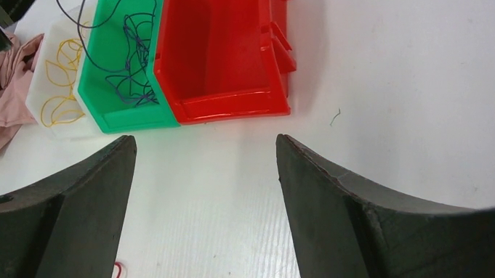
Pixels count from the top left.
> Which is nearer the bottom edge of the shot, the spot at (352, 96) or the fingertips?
the fingertips
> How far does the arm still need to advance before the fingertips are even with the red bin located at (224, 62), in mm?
188 mm
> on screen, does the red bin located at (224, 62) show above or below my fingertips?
above
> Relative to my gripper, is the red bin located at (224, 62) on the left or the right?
right
